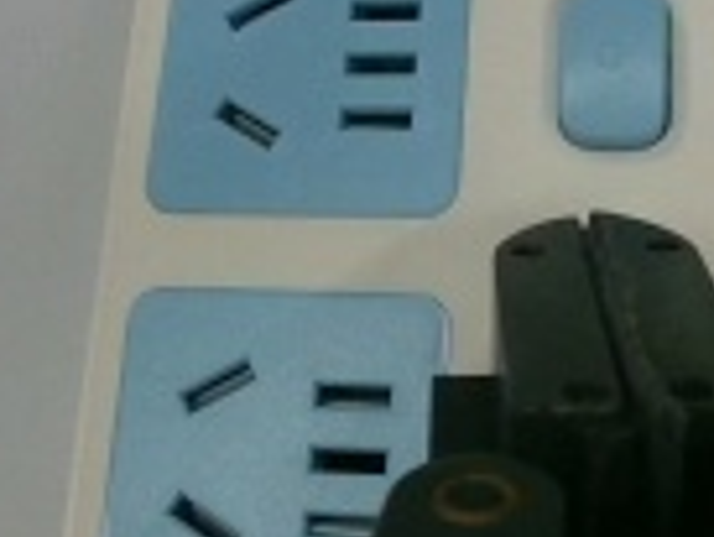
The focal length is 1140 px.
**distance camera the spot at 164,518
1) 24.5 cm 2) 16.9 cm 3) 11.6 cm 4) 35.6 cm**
3

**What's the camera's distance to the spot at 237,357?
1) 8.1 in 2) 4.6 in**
2

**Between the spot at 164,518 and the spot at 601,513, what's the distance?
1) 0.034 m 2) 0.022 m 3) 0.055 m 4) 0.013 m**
3

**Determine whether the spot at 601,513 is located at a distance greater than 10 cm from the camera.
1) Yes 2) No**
2

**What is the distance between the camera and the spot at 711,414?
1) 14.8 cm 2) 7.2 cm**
2

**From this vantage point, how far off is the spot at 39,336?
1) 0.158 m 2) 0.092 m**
1

